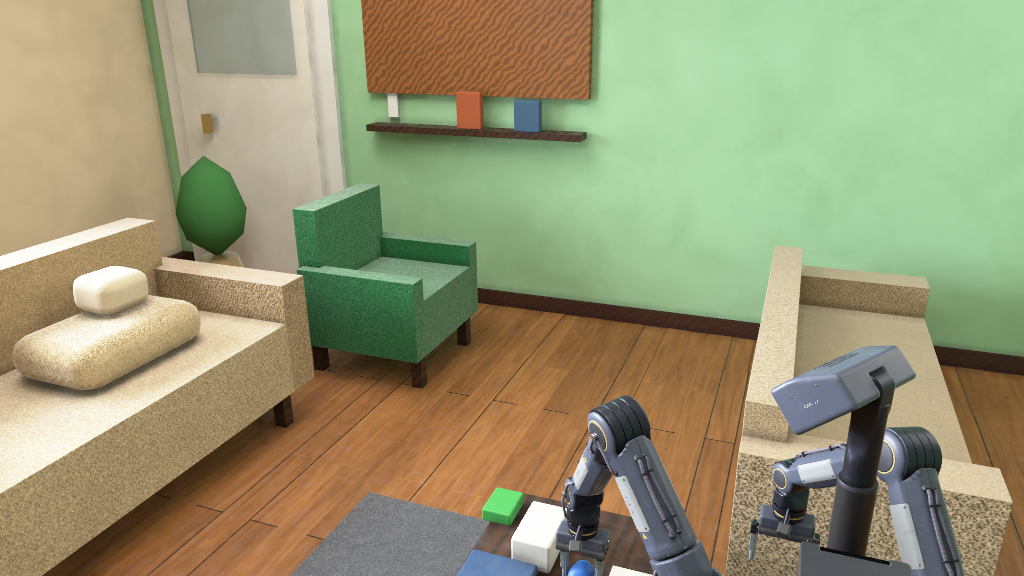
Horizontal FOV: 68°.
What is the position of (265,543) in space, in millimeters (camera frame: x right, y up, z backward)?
(-907, -940, -2772)

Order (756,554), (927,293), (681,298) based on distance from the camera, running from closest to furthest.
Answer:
1. (756,554)
2. (927,293)
3. (681,298)

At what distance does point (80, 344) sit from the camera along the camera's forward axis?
2.76m

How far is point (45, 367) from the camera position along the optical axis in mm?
2752

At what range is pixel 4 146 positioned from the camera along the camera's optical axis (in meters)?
4.47

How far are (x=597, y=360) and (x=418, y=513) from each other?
160.7 cm

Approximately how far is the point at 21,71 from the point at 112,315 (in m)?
2.45

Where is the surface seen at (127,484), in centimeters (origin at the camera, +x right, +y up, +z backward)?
(-134.7, -68.9, -264.1)

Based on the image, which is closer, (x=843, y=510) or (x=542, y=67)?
(x=843, y=510)

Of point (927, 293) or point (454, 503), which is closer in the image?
point (454, 503)

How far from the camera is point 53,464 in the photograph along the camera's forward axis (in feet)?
7.73

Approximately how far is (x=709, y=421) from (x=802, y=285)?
825 mm

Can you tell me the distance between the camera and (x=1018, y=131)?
11.953 ft

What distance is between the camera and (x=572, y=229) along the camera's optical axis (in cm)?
464.2

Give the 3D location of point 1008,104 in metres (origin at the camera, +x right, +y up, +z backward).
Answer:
(2.386, 0.882, -3.622)

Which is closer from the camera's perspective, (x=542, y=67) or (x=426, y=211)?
(x=542, y=67)

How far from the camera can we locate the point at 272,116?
5.07 metres

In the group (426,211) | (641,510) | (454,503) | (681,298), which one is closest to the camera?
(641,510)

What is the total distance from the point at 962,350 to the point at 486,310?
272.9 centimetres

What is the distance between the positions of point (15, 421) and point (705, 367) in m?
3.14

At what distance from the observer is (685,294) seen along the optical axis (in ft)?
14.82

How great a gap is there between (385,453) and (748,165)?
2.47 m

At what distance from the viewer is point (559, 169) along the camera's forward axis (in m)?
4.54
